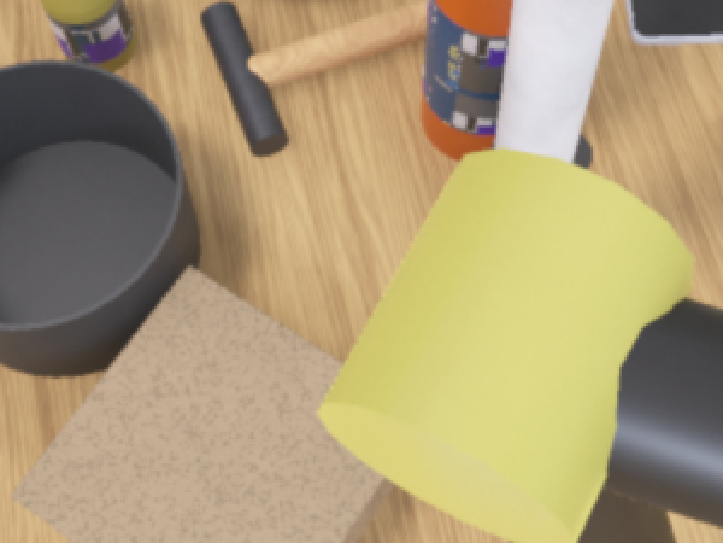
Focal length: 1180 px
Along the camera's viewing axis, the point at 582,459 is 242 millimetres out.
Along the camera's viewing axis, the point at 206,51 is 807 millimetres out.
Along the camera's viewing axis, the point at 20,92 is 716 millimetres out.
